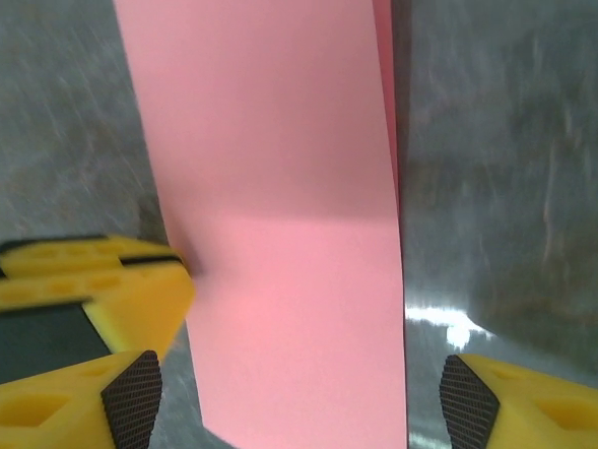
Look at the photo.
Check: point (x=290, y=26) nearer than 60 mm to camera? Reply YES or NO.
NO
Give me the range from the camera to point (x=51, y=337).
110 mm
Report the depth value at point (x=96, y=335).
115 mm
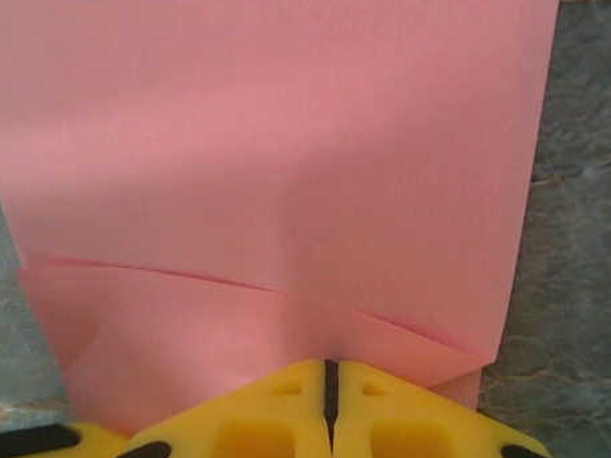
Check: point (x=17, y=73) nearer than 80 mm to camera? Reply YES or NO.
NO
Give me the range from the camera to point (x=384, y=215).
75 mm
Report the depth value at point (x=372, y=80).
68 mm
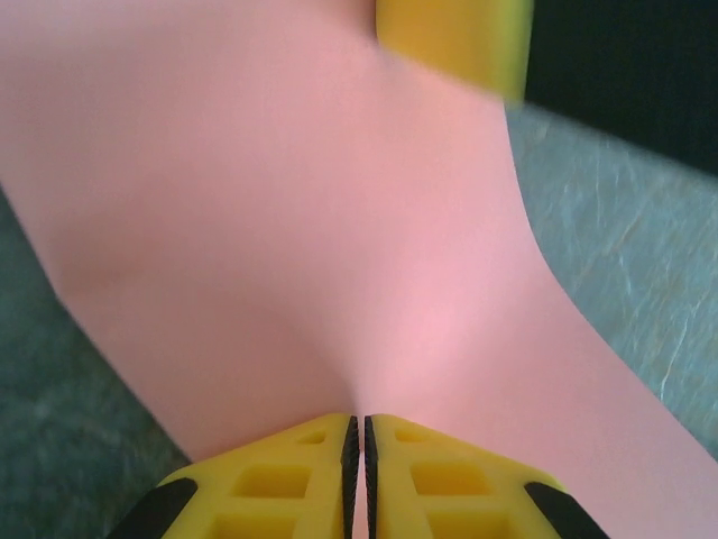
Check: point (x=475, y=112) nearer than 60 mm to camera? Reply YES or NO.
NO
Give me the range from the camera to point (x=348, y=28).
76 mm
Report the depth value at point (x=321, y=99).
75 mm
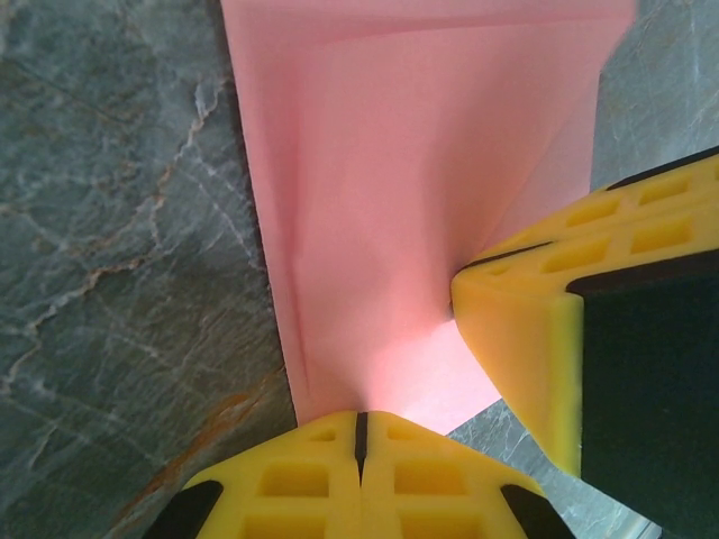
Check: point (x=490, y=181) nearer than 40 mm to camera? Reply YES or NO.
NO
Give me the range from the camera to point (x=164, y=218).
62 mm
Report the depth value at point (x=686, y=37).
128 mm
